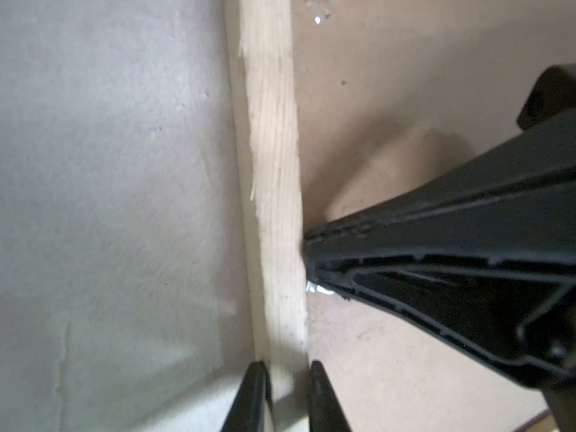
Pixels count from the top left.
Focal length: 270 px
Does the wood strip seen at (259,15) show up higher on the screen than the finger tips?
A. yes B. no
A
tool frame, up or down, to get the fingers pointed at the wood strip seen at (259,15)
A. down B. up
B
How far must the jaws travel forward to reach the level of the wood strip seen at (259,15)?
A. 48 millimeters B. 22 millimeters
B
